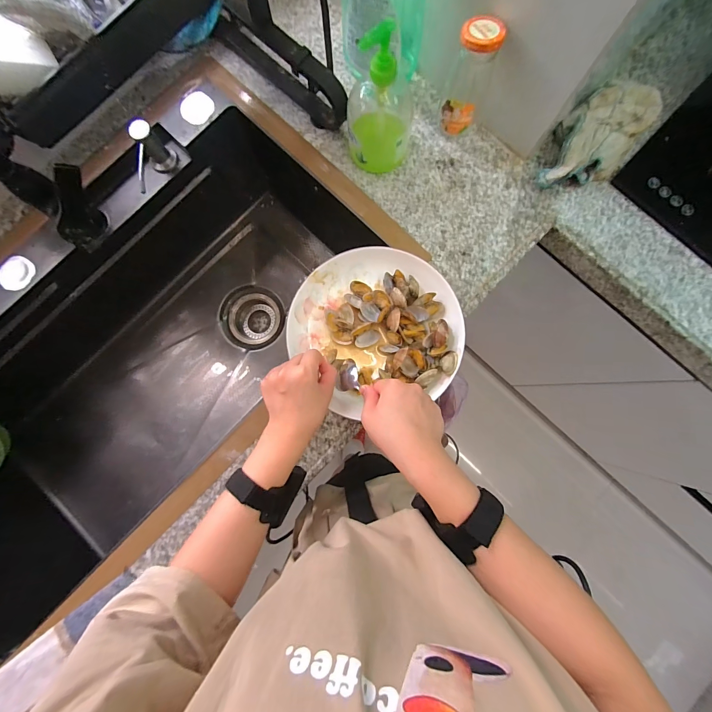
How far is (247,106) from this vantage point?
48.6cm

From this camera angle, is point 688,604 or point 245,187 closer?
point 245,187

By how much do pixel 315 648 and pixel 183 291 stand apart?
650 mm

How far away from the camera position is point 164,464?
0.629 metres

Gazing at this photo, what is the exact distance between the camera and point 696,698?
1032mm

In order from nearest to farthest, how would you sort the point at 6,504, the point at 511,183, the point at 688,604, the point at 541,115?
1. the point at 541,115
2. the point at 511,183
3. the point at 6,504
4. the point at 688,604

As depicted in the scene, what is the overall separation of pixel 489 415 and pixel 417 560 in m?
1.115

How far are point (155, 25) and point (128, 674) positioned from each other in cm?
55.8

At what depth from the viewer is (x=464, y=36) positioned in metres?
0.362

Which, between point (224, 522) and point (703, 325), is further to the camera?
point (703, 325)

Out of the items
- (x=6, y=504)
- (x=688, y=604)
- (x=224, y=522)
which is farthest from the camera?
(x=688, y=604)

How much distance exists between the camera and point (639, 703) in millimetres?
202

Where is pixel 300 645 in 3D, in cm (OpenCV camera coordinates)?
(-3.3, 17.2, 19.3)

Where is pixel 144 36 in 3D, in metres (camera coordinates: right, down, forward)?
(-0.218, -0.330, 0.336)

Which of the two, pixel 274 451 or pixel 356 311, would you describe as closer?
pixel 274 451

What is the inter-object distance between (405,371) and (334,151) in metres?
0.343

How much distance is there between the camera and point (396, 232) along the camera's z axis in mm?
472

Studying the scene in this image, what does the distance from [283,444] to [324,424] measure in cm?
10.2

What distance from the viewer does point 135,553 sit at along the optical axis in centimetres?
42.8

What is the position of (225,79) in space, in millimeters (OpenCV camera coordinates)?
(-197, -417, 491)

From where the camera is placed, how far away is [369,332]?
442 millimetres

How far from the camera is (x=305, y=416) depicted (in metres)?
0.355

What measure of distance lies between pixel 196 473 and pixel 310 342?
0.763 feet
